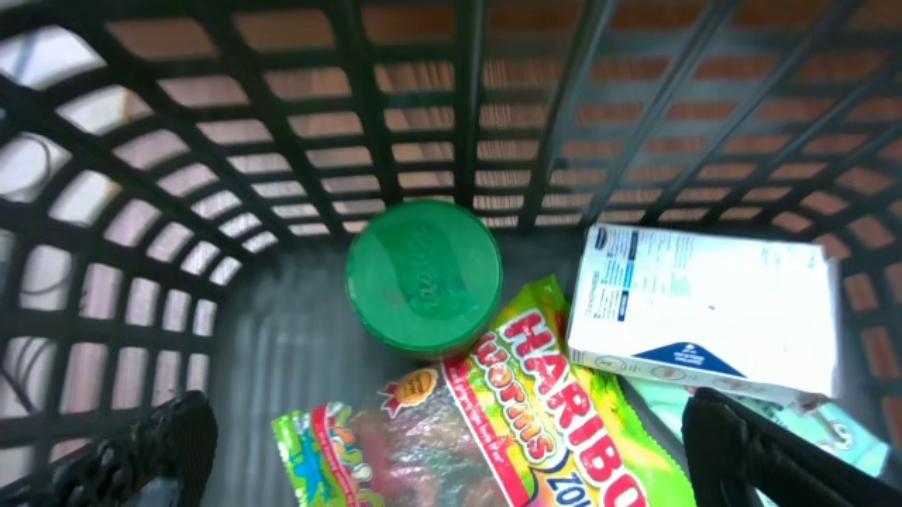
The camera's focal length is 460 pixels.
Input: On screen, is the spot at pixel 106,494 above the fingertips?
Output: no
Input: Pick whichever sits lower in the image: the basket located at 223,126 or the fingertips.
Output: the fingertips
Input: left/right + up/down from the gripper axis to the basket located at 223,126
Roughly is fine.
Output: left: 9 cm, up: 4 cm
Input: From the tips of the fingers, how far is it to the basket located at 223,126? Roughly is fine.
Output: 14 cm
